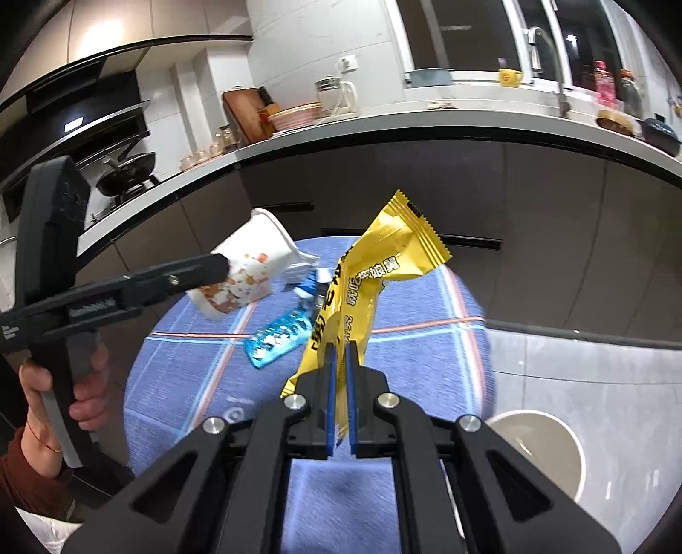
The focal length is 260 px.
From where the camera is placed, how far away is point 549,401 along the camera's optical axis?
0.601 metres

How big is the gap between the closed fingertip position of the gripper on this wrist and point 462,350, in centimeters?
18.5

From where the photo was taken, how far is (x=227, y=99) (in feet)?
3.613

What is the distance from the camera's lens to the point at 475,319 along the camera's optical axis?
28.8cm

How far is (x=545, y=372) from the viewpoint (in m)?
0.690

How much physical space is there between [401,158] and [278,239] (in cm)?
67.6

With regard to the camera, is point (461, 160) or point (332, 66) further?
point (332, 66)

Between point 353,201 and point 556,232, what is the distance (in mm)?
687

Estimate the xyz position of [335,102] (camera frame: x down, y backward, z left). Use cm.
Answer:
(-88.3, -106.1, 3.2)

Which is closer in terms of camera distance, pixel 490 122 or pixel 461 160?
pixel 490 122

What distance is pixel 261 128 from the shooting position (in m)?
1.265

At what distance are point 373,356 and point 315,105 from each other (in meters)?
1.280

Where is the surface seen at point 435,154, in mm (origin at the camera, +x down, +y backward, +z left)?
(-366, -648, -266)

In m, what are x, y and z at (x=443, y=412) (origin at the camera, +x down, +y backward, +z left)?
(0.118, -0.207, -0.093)

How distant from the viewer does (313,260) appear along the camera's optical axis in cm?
41.8

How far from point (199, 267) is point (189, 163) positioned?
4.927 ft

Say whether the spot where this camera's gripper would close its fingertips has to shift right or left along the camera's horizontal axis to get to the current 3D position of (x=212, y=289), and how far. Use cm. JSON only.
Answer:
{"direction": "left", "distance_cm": 8.4}

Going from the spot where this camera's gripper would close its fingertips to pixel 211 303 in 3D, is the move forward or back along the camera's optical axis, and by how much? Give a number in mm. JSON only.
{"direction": "forward", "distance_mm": 30}

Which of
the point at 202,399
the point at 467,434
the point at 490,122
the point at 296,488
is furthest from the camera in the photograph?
the point at 490,122

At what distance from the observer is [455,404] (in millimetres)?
210

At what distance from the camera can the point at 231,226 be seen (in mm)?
1052

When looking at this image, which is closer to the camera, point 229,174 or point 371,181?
point 371,181

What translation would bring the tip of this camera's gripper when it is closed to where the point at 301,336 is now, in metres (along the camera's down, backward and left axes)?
(0.030, -0.199, 0.052)

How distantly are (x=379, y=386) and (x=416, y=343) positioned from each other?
20.5 centimetres

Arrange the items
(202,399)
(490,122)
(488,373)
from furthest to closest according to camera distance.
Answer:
(490,122) → (202,399) → (488,373)

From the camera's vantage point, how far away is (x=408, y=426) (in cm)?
6.7

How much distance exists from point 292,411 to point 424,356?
222 mm
